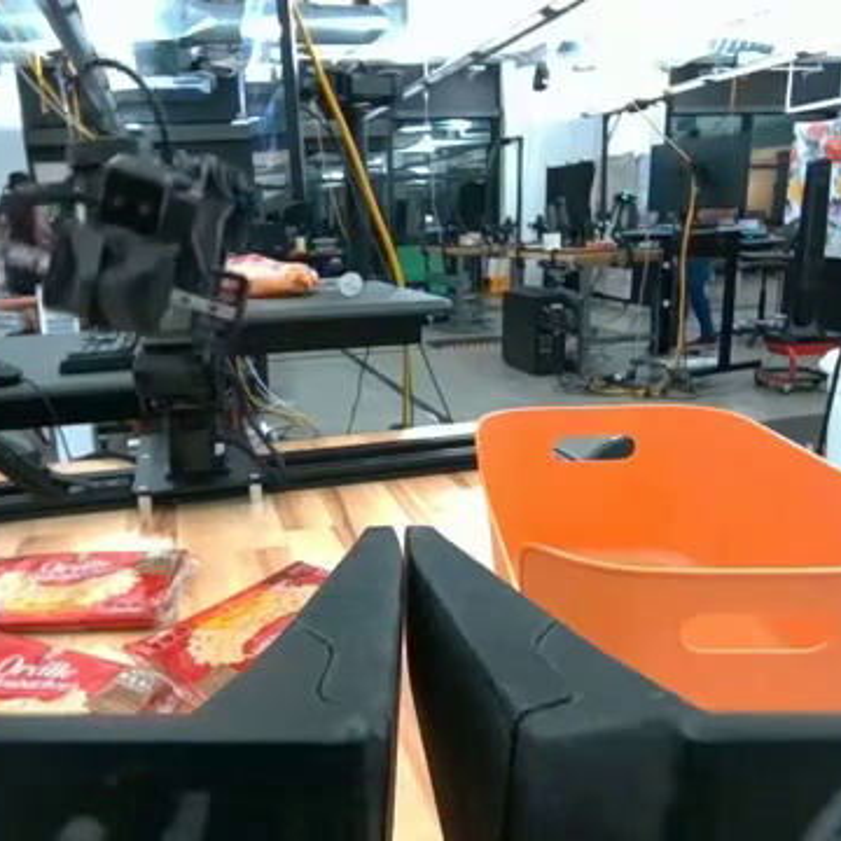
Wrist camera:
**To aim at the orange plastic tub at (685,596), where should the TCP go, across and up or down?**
13.1 cm right, 11.7 cm down.

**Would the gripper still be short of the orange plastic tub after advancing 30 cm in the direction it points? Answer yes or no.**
No.

